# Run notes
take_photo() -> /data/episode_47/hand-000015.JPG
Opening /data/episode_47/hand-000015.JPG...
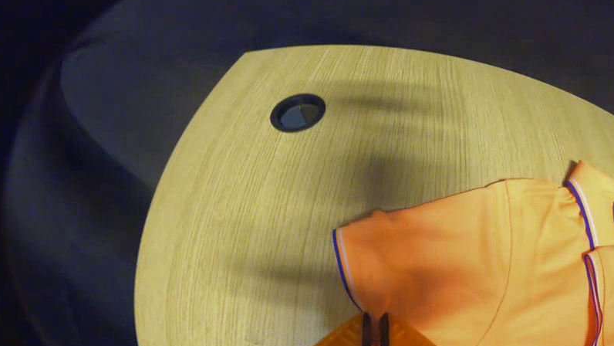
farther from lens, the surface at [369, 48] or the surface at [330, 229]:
The surface at [369, 48].
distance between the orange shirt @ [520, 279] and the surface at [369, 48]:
34.8 cm.
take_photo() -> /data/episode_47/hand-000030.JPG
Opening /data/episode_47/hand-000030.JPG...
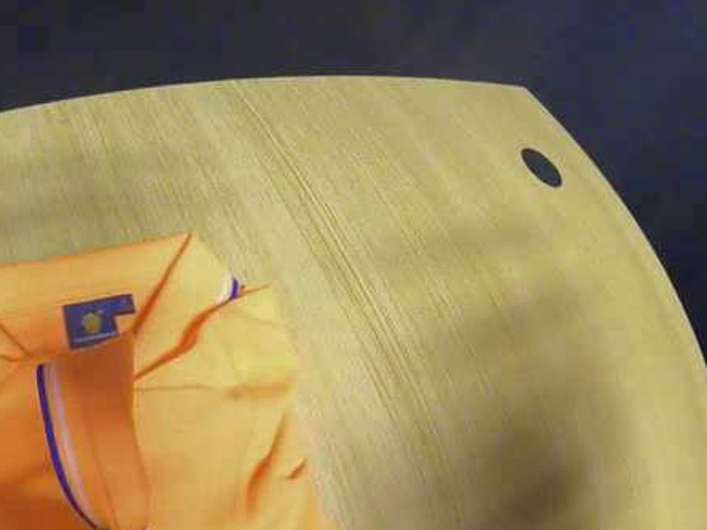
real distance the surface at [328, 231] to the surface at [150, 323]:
15.1 cm.
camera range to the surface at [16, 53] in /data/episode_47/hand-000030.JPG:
26.3 cm.
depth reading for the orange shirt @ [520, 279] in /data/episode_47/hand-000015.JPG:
12.0 cm.
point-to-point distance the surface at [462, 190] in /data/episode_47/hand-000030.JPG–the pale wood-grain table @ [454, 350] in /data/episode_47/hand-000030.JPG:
17.1 cm.
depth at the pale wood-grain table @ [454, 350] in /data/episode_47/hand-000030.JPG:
34.6 cm.
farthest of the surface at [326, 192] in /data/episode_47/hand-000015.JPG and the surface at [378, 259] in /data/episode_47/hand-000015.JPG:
The surface at [326, 192] in /data/episode_47/hand-000015.JPG.
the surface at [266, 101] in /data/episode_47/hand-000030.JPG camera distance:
41.4 cm.
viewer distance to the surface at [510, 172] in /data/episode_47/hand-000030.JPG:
49.6 cm.
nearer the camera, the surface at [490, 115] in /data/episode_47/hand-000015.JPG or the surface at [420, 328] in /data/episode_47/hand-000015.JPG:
The surface at [420, 328] in /data/episode_47/hand-000015.JPG.
